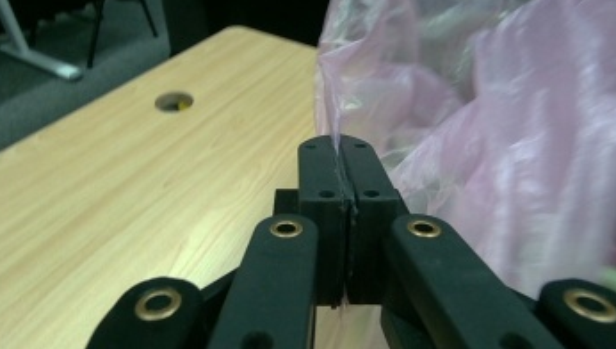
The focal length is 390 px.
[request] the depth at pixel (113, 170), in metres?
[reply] 0.402 m
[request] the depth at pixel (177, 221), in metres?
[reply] 0.359 m
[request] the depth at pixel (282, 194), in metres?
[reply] 0.099 m
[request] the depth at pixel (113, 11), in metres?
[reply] 2.269 m
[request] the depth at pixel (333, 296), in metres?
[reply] 0.091 m
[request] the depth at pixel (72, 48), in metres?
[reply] 1.890 m
